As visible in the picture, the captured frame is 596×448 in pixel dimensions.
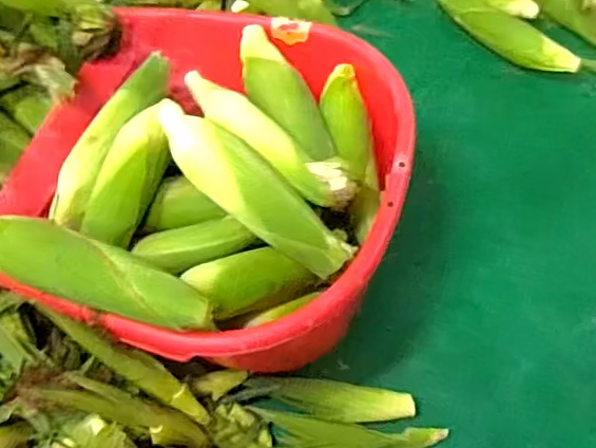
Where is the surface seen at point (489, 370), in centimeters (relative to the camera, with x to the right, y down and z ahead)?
(25.3, 19.3, 75.6)

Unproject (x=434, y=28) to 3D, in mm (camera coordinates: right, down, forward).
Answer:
(247, -348, 1084)

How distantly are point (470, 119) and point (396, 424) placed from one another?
534mm

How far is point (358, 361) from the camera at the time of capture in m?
0.777

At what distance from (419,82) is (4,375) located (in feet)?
2.539

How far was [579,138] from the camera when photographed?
37.81 inches

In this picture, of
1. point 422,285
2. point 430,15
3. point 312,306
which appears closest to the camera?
point 312,306

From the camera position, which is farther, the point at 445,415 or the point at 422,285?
the point at 422,285

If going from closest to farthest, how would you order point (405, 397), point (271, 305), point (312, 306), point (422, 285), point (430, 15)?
1. point (312, 306)
2. point (271, 305)
3. point (405, 397)
4. point (422, 285)
5. point (430, 15)

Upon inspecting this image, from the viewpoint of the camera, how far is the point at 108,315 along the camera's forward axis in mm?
583

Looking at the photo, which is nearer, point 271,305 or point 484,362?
point 271,305

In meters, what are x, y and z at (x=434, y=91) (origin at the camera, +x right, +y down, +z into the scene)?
(0.235, -0.224, 1.026)

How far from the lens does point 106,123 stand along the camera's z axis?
70.0 centimetres

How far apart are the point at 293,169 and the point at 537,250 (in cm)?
42.9

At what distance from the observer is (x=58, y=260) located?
21.83 inches

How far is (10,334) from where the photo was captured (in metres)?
0.725

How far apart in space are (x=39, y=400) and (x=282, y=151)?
0.369 meters

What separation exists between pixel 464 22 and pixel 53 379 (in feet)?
2.922

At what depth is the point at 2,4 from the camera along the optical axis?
2.257ft

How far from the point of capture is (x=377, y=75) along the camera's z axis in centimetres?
73.6

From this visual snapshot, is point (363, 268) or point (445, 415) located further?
point (445, 415)

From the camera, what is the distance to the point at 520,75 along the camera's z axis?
104.5cm

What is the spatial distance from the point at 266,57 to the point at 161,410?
0.435 meters
